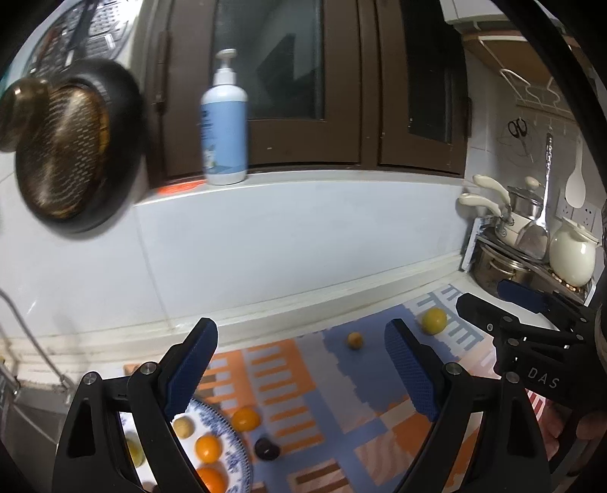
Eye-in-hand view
<question>Which has the larger distance to the camera, the surface at [343, 186] or the surface at [342, 278]?</question>
<answer>The surface at [342, 278]</answer>
<question>Need depth of the surface at [426, 300] from the camera. Roughly is fine.</question>
<answer>45 centimetres</answer>
<question>How much more distant than the surface at [165, 254] is the surface at [439, 211]? Roughly is fine.</question>
<answer>17 centimetres</answer>
<question>Depth of the surface at [122, 176] from the viewer? Roughly is fine.</question>
<answer>19 centimetres</answer>
<question>what is distance of the surface at [401, 386] to the camera
Roughly is fine.</question>
<answer>28 centimetres</answer>
<question>What distance separates the surface at [342, 278] from the surface at [401, 386]? Roughly is fine.</question>
<answer>21 centimetres</answer>
<question>If I drew a straight line from the surface at [165, 254] to the surface at [439, 211], how long would it be? Roughly is fine.</question>
<answer>53 centimetres</answer>
<question>Please compute the straight-line distance between the surface at [343, 186] and the surface at [426, 300]. Roughly is fine.</question>
<answer>32 centimetres</answer>
